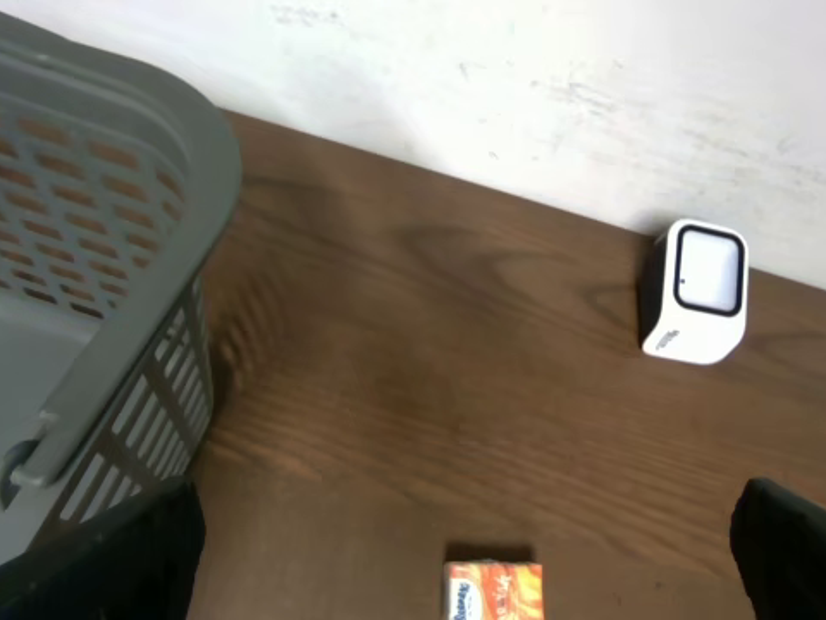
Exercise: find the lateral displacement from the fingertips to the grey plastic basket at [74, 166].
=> The sideways correction needed to align the end effector with the grey plastic basket at [74, 166] is 23.0 centimetres left.
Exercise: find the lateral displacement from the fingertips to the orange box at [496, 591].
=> The sideways correction needed to align the end effector with the orange box at [496, 591] is 2.4 centimetres right.
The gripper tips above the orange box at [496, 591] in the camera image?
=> Yes.
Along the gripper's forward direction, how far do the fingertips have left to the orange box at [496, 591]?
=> The approach-axis offset between the TCP and the orange box at [496, 591] is 20.3 centimetres.
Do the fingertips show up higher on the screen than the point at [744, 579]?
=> Yes.
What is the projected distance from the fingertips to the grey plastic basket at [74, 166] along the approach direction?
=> Moving straight along its axis, the tool tip reaches the level of the grey plastic basket at [74, 166] after 26.0 centimetres.
